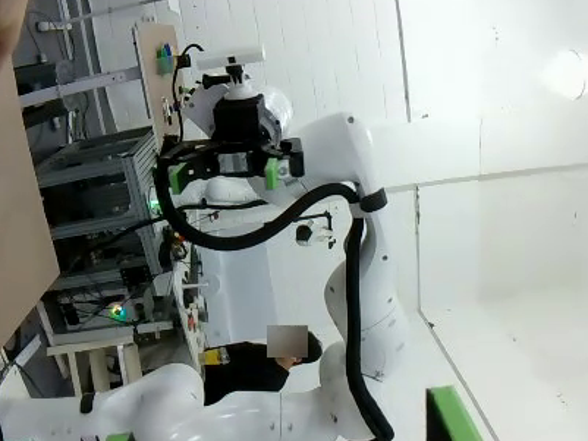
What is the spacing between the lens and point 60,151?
2811mm

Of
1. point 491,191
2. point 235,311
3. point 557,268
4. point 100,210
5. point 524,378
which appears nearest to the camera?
point 100,210

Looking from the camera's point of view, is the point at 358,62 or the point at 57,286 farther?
the point at 358,62

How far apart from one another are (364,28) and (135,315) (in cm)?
261.3

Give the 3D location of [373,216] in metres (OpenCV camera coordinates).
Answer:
(0.114, -0.007, 0.765)

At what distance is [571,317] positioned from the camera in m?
4.347

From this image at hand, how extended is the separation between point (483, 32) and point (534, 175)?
4.348 feet

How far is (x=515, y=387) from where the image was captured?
12.041 ft

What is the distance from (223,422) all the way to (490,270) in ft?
14.141

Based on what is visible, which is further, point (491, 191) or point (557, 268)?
point (557, 268)

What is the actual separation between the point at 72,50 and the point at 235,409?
11.522ft

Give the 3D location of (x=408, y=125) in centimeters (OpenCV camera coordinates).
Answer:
(90.4, -76.0, 411.9)

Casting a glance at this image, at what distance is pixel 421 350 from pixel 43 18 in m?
3.888

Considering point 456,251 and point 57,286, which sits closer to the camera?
point 57,286

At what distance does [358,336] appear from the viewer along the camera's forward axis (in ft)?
2.542

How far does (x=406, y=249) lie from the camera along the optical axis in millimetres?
4516

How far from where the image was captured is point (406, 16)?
3.799 metres

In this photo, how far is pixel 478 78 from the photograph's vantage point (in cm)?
400.9

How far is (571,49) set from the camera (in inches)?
155.86

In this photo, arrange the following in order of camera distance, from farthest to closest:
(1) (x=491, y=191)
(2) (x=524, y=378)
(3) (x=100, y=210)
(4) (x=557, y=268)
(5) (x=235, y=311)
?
(4) (x=557, y=268) → (1) (x=491, y=191) → (2) (x=524, y=378) → (5) (x=235, y=311) → (3) (x=100, y=210)

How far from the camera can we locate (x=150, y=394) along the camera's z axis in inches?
33.21

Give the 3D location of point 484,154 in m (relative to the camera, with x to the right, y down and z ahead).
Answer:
(1.591, -0.569, 4.255)

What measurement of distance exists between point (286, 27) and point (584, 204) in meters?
3.127
